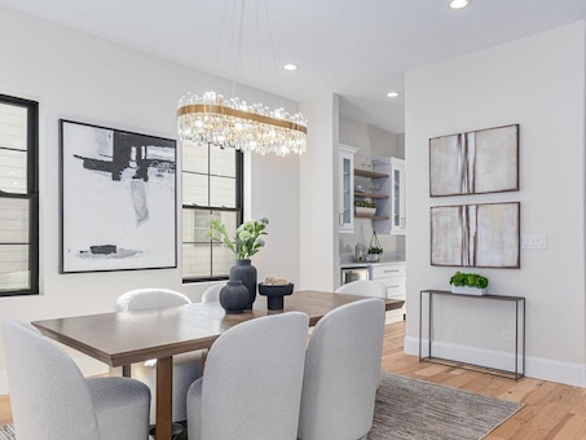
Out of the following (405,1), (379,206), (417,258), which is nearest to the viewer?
(405,1)

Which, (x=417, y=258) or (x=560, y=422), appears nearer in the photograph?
(x=560, y=422)

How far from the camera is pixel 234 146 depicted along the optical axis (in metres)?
3.26

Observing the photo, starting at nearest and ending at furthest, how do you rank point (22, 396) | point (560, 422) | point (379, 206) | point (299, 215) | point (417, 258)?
point (22, 396)
point (560, 422)
point (417, 258)
point (299, 215)
point (379, 206)

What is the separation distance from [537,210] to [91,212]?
3.62 meters

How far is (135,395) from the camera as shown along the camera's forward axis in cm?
210

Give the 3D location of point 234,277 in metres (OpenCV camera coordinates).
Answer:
(-0.33, 0.34, 2.76)

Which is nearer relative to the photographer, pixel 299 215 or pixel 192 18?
pixel 192 18

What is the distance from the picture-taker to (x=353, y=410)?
242 centimetres

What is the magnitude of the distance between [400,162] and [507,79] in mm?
2968

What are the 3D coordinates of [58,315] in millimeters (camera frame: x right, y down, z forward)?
(-1822, 753, 3808)

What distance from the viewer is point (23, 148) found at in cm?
385

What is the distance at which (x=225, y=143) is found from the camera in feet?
10.5

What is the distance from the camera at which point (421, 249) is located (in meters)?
4.40

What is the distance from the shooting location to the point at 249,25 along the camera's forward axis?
376 cm

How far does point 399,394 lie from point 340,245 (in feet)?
10.5

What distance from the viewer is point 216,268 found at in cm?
496

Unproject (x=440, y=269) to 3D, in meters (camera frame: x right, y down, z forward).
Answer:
(1.38, 0.47, 4.26)

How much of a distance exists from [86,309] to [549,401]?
143 inches

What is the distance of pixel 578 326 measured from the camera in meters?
3.39

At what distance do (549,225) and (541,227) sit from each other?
0.20ft

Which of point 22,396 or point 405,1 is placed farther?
point 405,1

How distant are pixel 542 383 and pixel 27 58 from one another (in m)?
4.66
